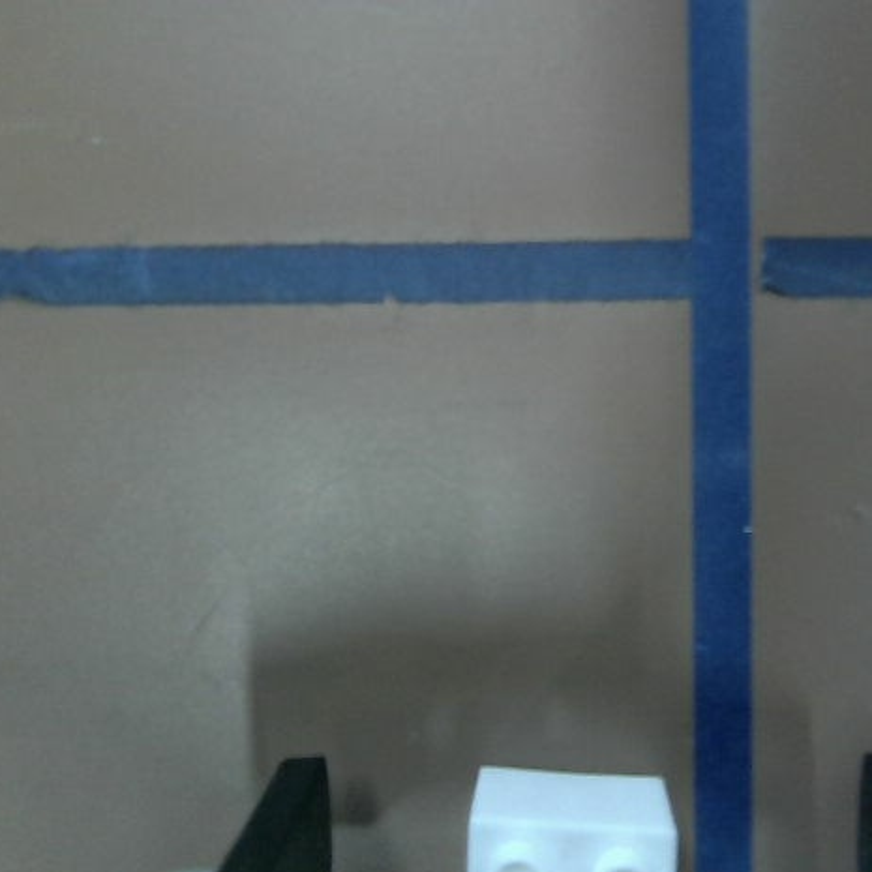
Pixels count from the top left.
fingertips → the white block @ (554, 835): 1in.
